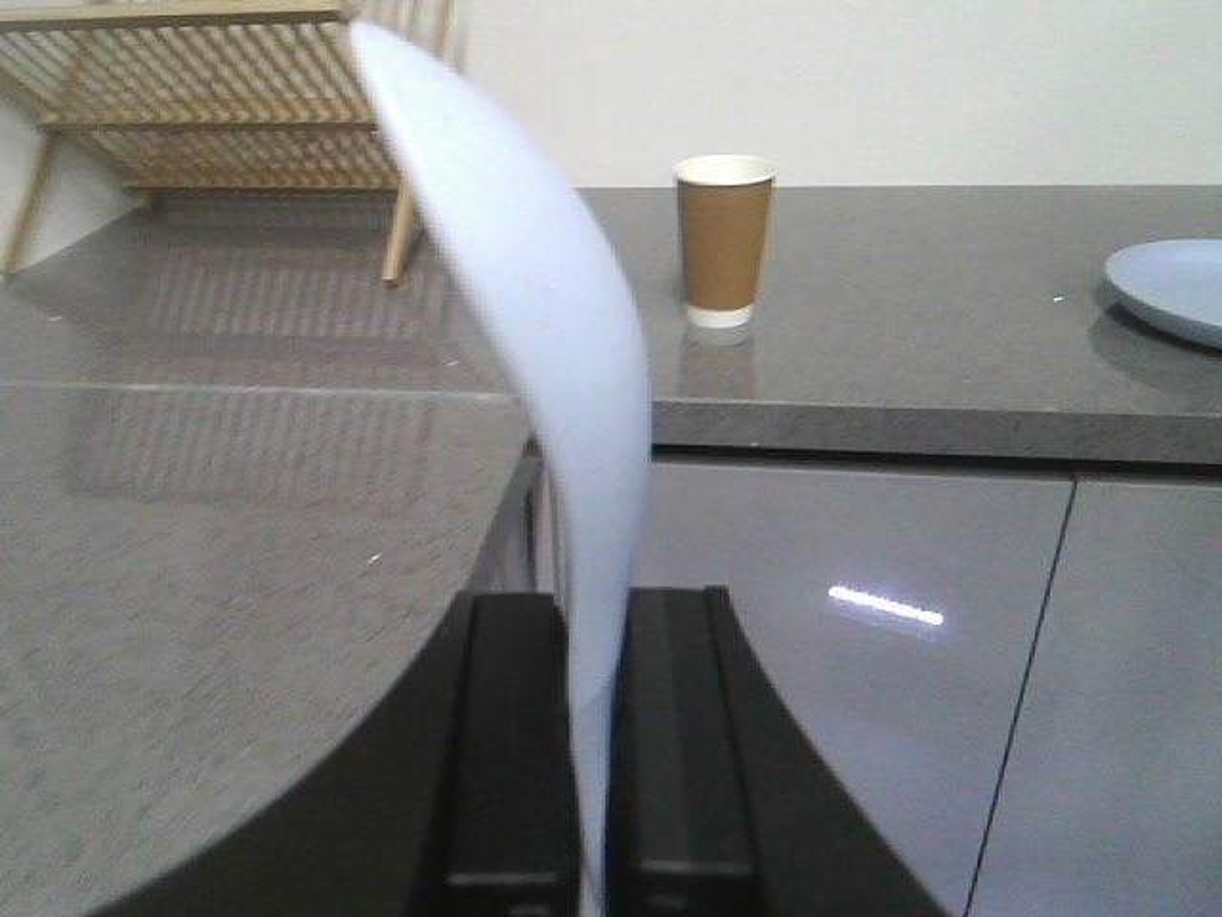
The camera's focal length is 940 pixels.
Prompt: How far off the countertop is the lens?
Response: about 34.2 centimetres

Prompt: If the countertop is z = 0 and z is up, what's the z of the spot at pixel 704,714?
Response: about 27.2 centimetres

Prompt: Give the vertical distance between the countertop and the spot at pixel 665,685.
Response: about 27.1 centimetres

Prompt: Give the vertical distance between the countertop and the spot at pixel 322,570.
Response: about 0.0 centimetres

